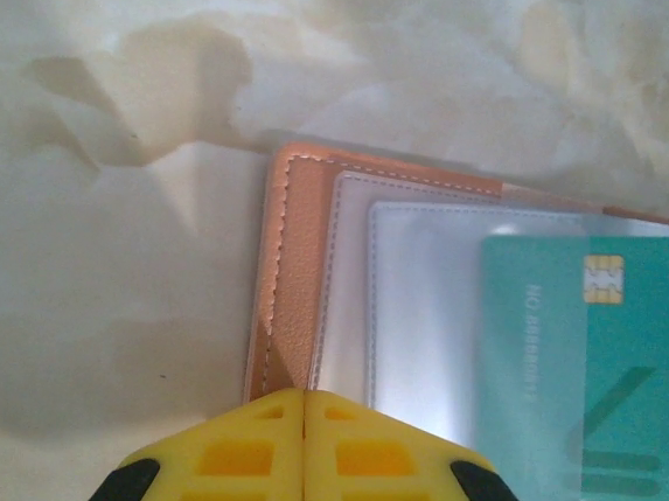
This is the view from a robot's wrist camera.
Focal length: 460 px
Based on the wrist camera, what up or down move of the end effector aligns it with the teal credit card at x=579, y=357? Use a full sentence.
The TCP, moving up or down in the tool frame to center on the teal credit card at x=579, y=357, needs to go 5 millimetres up.

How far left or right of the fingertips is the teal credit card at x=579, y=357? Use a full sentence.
I need to move sideways to line up with the teal credit card at x=579, y=357, and the move is 61 millimetres to the right.

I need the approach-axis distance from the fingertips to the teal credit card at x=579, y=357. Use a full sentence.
For the fingertips to be even with the teal credit card at x=579, y=357, the arm must advance 11 millimetres.

